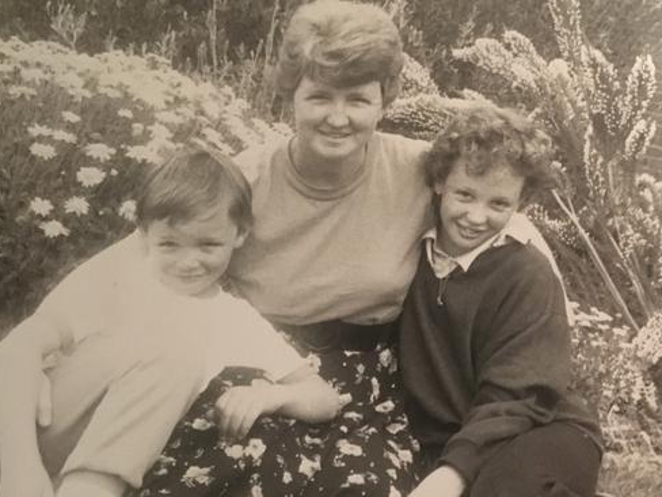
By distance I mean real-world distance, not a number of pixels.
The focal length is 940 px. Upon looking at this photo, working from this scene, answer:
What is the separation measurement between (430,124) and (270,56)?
0.31 metres

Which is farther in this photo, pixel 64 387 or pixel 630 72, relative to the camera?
pixel 630 72

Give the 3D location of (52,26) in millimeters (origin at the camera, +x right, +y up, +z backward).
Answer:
(-392, 312, -1344)

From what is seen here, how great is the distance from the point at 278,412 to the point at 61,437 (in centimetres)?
30

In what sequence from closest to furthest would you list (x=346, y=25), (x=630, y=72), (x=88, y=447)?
(x=88, y=447) < (x=346, y=25) < (x=630, y=72)

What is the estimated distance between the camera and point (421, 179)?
149 centimetres

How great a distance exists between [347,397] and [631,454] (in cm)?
64

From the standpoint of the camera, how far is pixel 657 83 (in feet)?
6.05

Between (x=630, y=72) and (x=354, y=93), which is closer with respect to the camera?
(x=354, y=93)

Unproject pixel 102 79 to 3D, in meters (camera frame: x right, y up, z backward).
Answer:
(-0.34, 0.25, -1.40)

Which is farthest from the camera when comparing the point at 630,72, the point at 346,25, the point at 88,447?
the point at 630,72

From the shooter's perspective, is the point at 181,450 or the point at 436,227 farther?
the point at 436,227

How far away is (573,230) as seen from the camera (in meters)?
2.04

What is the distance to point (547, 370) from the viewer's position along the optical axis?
50.9 inches

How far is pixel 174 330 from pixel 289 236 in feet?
0.91

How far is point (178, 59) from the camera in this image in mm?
1563

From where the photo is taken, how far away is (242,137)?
1565 mm

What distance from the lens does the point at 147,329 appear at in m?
1.23

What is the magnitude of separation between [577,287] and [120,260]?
3.82ft

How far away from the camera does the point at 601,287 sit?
6.76ft

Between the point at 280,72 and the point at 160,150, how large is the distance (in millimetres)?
209

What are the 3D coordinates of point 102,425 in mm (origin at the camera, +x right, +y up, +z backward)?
(-276, -214, -1153)

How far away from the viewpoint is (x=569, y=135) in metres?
1.95
